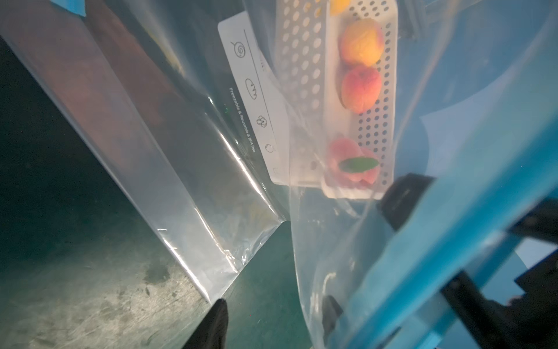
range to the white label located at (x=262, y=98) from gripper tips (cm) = 19.8
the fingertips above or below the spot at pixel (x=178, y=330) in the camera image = above
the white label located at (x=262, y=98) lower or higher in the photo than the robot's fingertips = higher
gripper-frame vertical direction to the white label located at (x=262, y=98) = up
